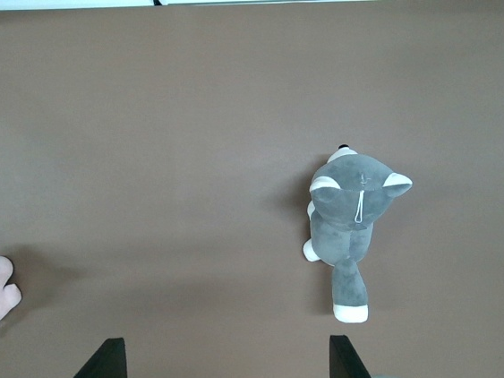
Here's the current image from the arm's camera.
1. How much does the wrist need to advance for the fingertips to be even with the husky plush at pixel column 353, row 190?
31.1 centimetres
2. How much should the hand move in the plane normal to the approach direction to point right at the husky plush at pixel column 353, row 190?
right 15.1 centimetres and up 5.9 centimetres
